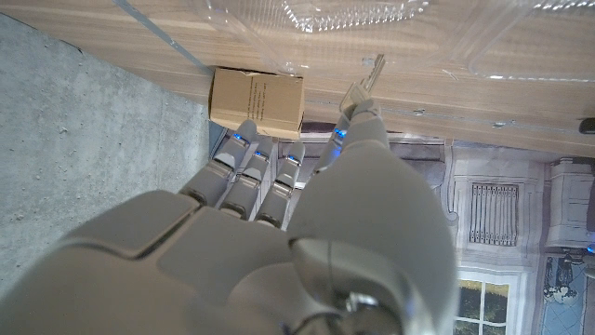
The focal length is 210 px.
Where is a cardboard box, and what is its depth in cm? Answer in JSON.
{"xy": [261, 97], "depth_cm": 33.5}
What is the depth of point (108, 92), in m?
0.42
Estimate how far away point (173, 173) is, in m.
0.65
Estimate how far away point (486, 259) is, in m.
0.70
